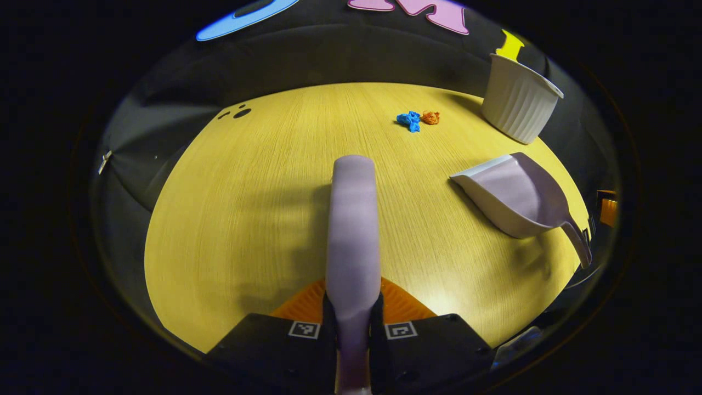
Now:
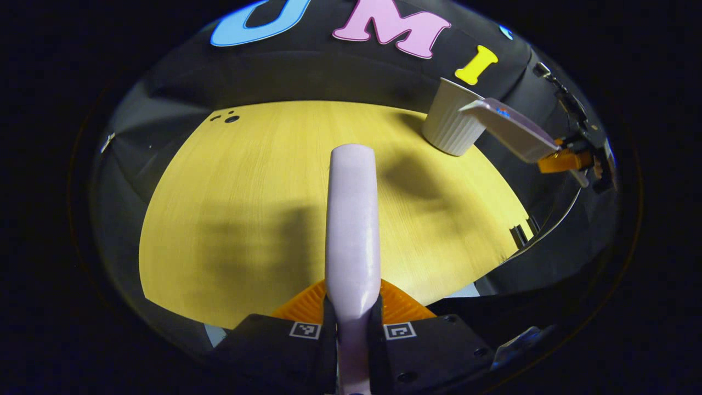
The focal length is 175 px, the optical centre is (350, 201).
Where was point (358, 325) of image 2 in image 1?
on the gripper
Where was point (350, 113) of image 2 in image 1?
[394, 94]
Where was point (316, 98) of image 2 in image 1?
[346, 80]
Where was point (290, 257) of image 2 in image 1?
hidden
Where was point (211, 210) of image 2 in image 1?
[226, 251]
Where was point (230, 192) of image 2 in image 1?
[251, 219]
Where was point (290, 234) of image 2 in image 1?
hidden
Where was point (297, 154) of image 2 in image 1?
[347, 149]
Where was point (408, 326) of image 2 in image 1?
on the gripper
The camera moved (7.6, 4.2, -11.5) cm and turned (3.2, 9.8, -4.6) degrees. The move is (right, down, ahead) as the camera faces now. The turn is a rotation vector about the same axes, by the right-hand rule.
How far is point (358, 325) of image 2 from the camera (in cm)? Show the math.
In image 1: it moves with the camera, so can't triangulate
Depth by eye ≈ 8.8 cm
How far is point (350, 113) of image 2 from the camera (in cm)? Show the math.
In image 1: (394, 94)
Lens distortion: too large to triangulate
Depth by eye ≈ 52.5 cm
